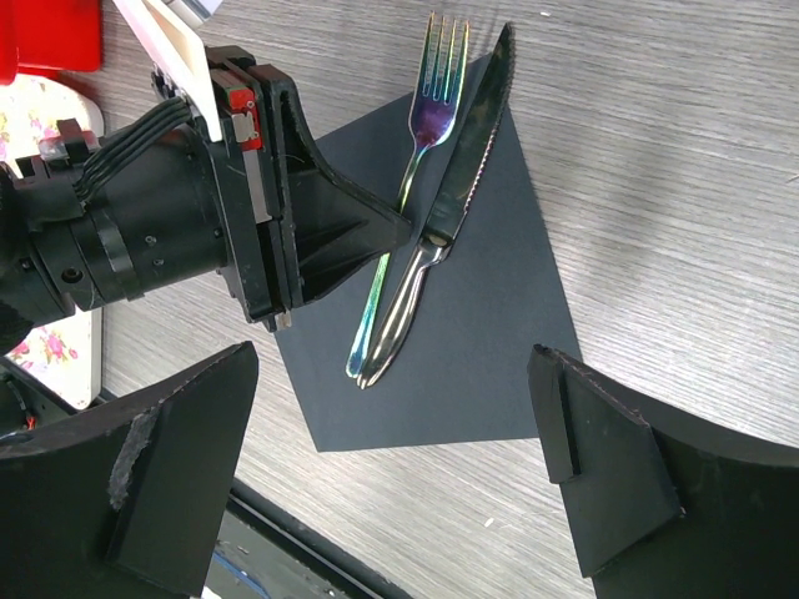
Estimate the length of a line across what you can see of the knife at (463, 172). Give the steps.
Actual span ≈ 20.0 cm
Endpoints: (377, 380), (514, 50)
Span in pixels = √((514 - 377)² + (380 - 50)²) = 357 px
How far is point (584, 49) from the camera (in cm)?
21.6
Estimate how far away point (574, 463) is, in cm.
11.8
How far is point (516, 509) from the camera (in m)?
0.293
